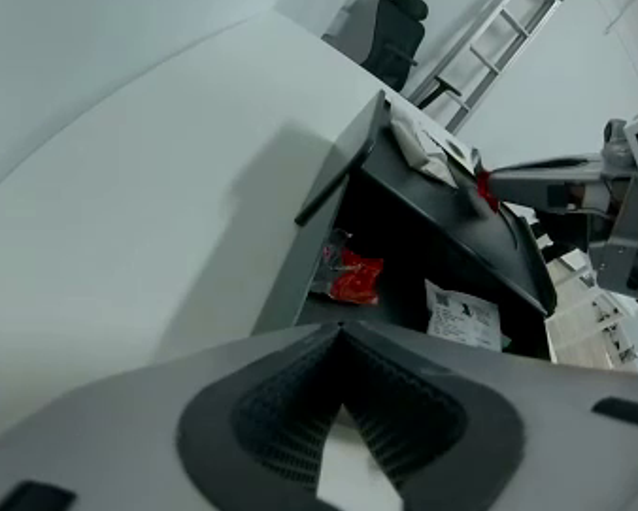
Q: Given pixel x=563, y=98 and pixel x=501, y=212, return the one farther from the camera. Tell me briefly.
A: Pixel x=563, y=98 is the farther one.
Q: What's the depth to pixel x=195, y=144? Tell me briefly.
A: It's about 7.8 in away.
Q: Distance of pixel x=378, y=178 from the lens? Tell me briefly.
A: Depth: 6.8 in.
